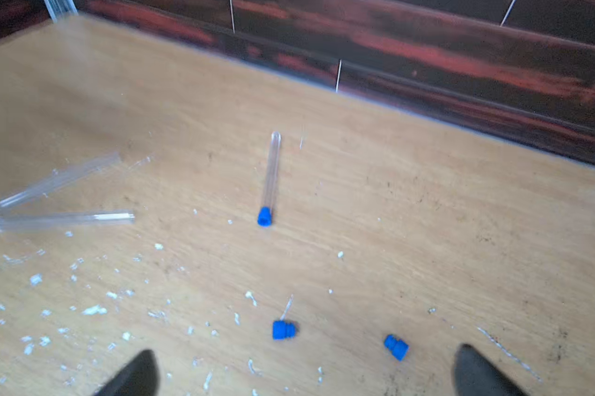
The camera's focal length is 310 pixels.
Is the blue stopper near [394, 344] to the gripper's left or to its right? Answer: right
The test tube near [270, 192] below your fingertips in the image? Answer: no
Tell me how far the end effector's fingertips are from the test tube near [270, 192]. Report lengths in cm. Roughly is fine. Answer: 33
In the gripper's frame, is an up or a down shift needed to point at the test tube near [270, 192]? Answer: down
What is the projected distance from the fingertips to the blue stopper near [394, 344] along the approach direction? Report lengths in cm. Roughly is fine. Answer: 14
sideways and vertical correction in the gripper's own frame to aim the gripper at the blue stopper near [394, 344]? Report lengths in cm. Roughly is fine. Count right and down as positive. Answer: 9, 17
